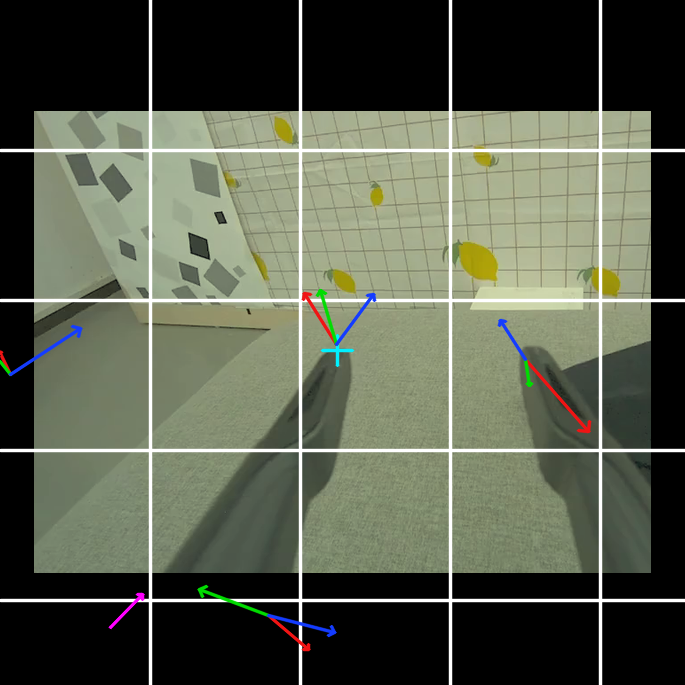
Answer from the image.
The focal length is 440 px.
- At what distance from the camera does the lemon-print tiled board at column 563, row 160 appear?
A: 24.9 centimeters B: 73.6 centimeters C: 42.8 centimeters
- B
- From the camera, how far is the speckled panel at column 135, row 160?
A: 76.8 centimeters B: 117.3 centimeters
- B
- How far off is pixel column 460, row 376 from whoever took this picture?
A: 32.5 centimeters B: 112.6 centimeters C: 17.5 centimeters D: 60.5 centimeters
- A
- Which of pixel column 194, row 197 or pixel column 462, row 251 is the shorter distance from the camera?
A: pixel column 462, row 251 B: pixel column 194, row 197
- A
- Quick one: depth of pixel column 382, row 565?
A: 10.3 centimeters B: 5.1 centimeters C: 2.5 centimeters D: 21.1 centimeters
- D
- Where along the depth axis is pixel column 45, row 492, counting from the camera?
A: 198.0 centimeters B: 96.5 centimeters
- B
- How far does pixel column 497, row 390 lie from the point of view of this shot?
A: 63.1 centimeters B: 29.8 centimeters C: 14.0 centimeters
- B
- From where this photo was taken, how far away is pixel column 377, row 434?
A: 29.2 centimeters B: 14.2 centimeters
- A
